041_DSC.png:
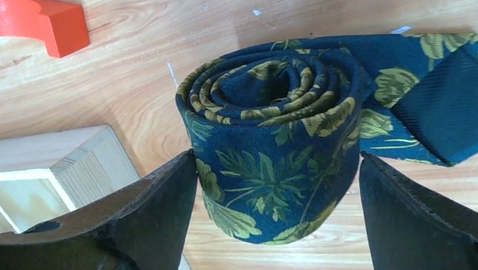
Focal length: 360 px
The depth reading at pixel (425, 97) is 160 millimeters.
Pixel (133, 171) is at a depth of 284 millimeters.
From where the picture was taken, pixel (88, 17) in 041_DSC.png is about 223 millimeters away.
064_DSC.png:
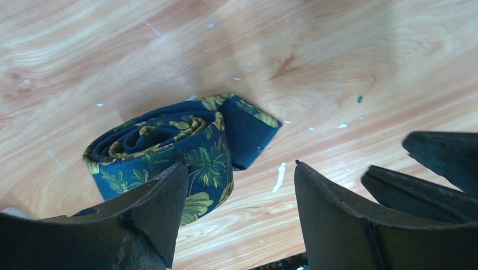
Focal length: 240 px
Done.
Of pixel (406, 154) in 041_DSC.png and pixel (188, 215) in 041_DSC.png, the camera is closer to pixel (188, 215) in 041_DSC.png.
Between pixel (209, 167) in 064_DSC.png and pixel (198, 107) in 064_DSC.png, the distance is 52 millimeters.
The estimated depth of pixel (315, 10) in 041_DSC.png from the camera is 166 millimeters.
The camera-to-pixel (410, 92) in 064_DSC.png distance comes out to 191 millimeters.
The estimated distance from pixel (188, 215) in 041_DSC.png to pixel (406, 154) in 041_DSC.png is 114 millimeters.
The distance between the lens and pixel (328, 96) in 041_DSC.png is 126 millimeters.
